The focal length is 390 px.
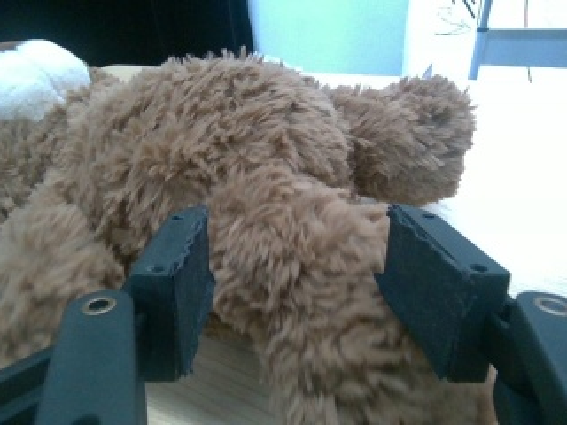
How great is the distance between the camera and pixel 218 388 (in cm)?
16.3

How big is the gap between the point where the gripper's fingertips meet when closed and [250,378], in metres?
0.086

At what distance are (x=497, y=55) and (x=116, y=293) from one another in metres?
1.867

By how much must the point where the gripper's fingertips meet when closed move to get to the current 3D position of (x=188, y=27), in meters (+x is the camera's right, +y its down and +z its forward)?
(-0.357, -0.696, 1.299)

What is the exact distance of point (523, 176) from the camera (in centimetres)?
27.9

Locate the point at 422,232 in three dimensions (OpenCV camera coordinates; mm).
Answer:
(30, 4, 85)

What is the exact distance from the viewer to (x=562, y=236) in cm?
22.5

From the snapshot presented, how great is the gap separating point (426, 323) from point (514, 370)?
0.018 m

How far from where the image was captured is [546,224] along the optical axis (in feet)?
0.773

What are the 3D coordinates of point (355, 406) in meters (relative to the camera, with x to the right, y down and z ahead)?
(0.019, 0.051, 0.102)

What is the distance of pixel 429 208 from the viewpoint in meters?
0.256

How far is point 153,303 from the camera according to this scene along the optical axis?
2.72 inches

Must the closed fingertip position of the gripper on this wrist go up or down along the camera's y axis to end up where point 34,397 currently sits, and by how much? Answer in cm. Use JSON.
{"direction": "down", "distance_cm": 2.2}

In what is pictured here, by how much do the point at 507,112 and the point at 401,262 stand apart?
0.354 meters

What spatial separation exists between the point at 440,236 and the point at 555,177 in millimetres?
249

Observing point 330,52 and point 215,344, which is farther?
point 330,52

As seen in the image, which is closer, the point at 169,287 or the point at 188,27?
the point at 169,287

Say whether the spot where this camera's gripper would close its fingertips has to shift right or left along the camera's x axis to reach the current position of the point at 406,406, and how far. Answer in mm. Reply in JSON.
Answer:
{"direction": "right", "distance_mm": 27}

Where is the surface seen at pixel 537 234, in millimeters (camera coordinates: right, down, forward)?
(147, 13, 228)

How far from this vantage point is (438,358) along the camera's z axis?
0.077 meters

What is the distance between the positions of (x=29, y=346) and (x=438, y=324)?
0.383 feet

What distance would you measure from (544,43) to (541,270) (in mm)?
1684

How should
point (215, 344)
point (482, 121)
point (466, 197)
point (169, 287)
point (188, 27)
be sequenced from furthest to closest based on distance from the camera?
point (188, 27)
point (482, 121)
point (466, 197)
point (215, 344)
point (169, 287)

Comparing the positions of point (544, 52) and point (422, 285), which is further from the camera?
point (544, 52)

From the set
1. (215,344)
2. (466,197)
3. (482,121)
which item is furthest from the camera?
(482,121)

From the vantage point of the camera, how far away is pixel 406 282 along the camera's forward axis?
0.283ft

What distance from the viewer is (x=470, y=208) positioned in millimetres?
253
